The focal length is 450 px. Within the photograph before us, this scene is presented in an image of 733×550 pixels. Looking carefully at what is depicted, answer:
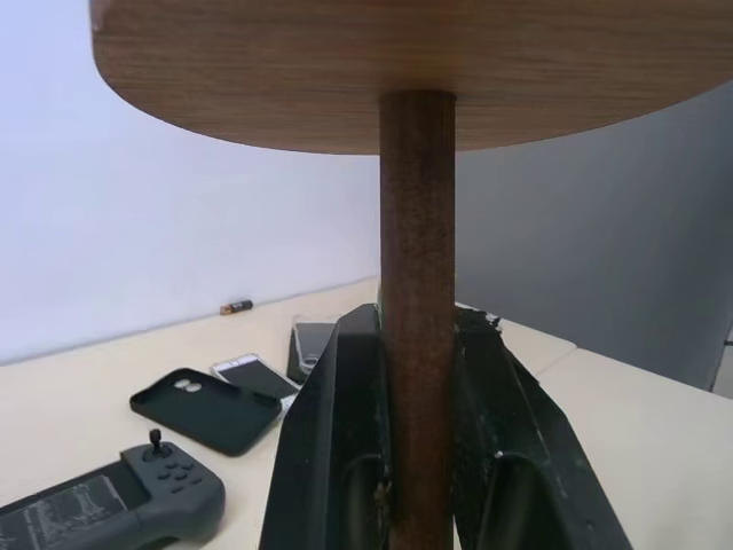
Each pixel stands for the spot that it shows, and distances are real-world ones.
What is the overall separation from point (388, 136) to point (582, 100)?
1.36 inches

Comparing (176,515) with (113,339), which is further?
(113,339)

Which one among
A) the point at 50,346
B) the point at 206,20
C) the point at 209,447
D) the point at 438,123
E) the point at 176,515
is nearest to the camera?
the point at 206,20

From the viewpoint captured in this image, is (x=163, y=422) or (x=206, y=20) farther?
(x=163, y=422)

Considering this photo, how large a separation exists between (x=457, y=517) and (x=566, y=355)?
2.182 ft

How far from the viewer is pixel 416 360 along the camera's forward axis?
2.75 inches

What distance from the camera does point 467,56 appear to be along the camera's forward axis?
0.060 m

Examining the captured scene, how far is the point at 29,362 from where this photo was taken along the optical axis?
491mm

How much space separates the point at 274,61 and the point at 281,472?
0.055 meters

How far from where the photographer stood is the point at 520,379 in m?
0.067

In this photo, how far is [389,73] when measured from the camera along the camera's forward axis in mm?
66

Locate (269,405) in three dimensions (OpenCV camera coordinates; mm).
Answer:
(-95, 126, 443)

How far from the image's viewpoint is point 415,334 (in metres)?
0.070

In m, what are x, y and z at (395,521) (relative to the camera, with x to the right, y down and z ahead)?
(0.005, 0.040, 0.072)

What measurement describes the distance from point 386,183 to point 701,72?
5.0 cm

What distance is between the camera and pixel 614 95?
7.6 cm

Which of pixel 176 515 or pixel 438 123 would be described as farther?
pixel 176 515

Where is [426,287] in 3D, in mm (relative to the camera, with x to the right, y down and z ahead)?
(9, 2, 70)

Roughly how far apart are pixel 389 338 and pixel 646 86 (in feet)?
0.189

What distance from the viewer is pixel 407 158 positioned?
72 mm

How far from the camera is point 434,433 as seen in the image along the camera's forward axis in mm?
70

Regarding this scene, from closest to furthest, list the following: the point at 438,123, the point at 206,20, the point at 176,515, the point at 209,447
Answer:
the point at 206,20, the point at 438,123, the point at 176,515, the point at 209,447
